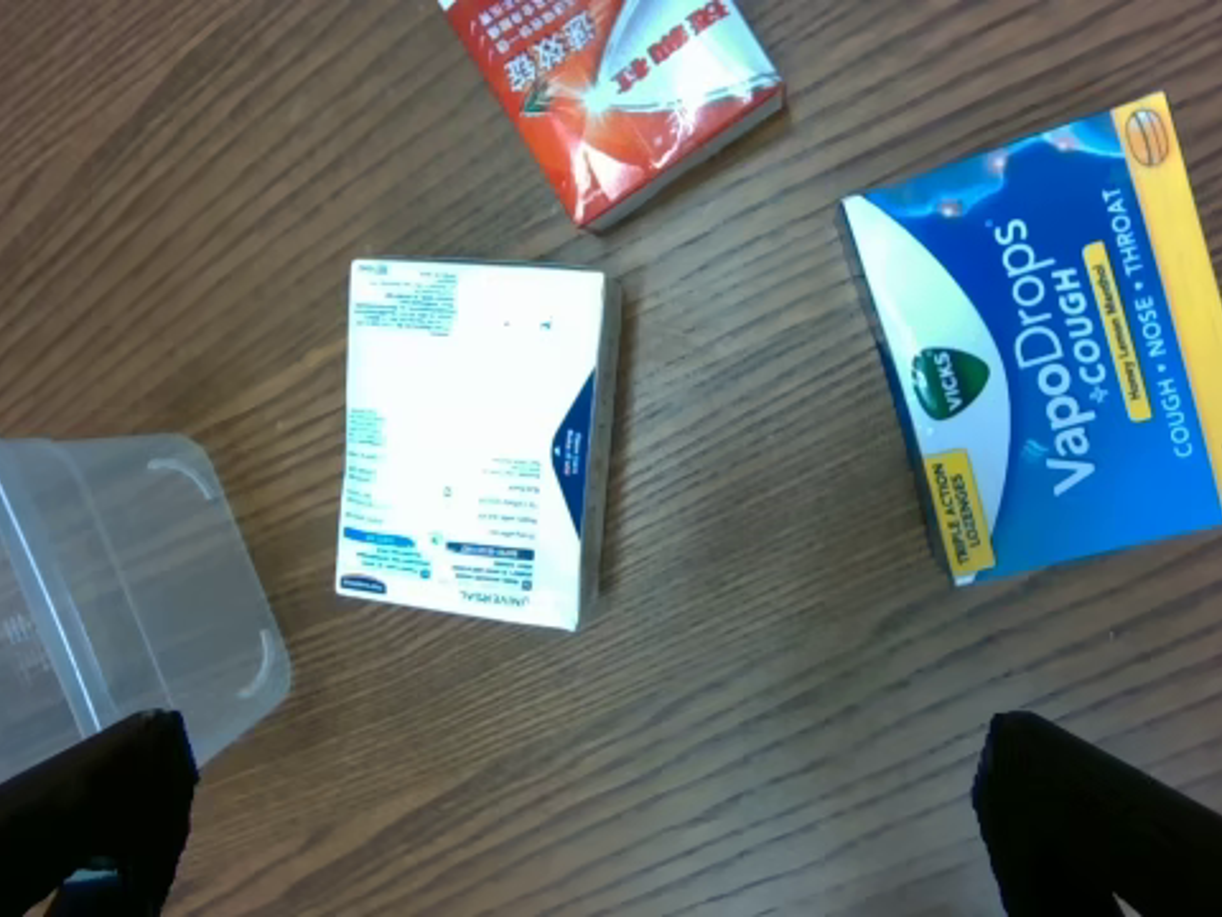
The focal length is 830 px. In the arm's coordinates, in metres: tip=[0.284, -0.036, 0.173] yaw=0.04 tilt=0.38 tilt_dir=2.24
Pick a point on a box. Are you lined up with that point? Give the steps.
Box: at (1052, 329)
Spot straight below the gripper: (702, 494)
Error right in the picture ≈ 0.093 m
Error up in the picture ≈ 0.053 m
Picture right, in the arm's axes = (cos(yaw), sin(yaw)) = (cos(0.04), sin(0.04)) = (0.999, 0.040)
Picture up, in the arm's axes = (-sin(yaw), cos(yaw)) = (-0.040, 0.999)
Move = error right × picture right + error up × picture up = 0.093 × (0.999, 0.040) + 0.053 × (-0.040, 0.999) = (0.091, 0.057) m
Goal = tip + move = (0.284, -0.036) + (0.091, 0.057) = (0.375, 0.021) m
Length of the move = √(0.091² + 0.057²) = 0.107 m
Lined up (within 0.02 m)? 0.107 ≥ 0.02, so no
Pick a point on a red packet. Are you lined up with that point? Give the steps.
Red packet: at (635, 80)
Spot straight below the gripper: (702, 494)
Error right in the picture ≈ -0.019 m
Error up in the picture ≈ 0.123 m
Picture right, in the arm's axes = (cos(yaw), sin(yaw)) = (cos(0.04), sin(0.04)) = (0.999, 0.040)
Picture up, in the arm's axes = (-sin(yaw), cos(yaw)) = (-0.040, 0.999)
Move = error right × picture right + error up × picture up = -0.019 × (0.999, 0.040) + 0.123 × (-0.040, 0.999) = (-0.024, 0.122) m
Goal = tip + move = (0.284, -0.036) + (-0.024, 0.122) = (0.260, 0.086) m
Length of the move = √((-0.024)² + 0.122²) = 0.124 m
Lined up (within 0.02 m)? 0.124 ≥ 0.02, so no
